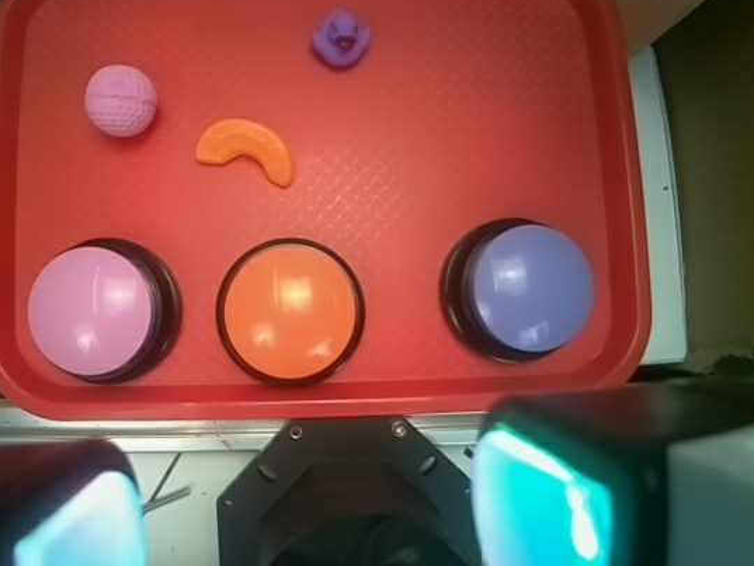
### If the orange segment at (247, 148) is the target, which direction of camera turn would worsen the aim, right or left?
right

### Going from the top of the image toward the bottom, which do you get to later: the orange segment at (247, 148) or the orange button at (292, 309)?
the orange button

